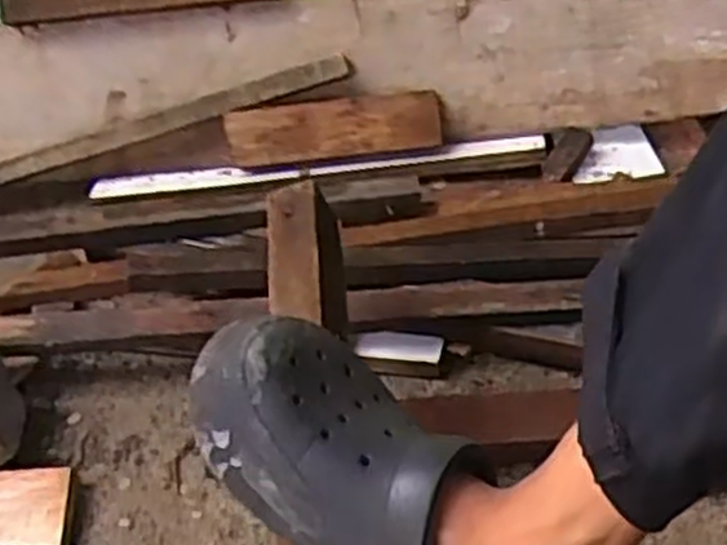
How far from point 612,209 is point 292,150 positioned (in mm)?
347

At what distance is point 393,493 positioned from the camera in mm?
532

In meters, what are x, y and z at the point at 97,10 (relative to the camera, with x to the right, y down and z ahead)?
(-0.271, -0.267, 1.056)

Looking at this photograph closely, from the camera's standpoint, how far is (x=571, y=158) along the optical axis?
40.80 inches

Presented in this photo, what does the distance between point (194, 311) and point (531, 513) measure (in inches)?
18.25

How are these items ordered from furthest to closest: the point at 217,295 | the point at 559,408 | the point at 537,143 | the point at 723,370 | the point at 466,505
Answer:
the point at 537,143
the point at 217,295
the point at 559,408
the point at 466,505
the point at 723,370

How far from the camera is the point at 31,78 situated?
1092 mm

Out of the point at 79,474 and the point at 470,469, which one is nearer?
the point at 470,469

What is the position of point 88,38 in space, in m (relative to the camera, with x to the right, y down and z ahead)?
(-0.286, -0.244, 1.072)

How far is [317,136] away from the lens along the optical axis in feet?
3.447

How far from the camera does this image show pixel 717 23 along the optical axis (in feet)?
3.357

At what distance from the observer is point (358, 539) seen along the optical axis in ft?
1.740

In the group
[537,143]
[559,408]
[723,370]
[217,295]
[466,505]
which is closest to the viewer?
[723,370]

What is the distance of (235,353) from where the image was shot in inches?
21.38

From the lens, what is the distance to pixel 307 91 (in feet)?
3.423

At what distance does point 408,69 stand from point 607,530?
67.7 centimetres

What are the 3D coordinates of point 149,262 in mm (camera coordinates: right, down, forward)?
(-189, -7, 887)

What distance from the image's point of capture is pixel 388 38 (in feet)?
3.457

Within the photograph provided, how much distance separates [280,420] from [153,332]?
1.251 feet

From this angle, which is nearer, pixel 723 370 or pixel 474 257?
pixel 723 370

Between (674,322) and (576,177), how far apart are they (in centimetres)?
59.3

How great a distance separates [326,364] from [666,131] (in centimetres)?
64.5

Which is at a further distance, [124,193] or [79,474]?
[124,193]
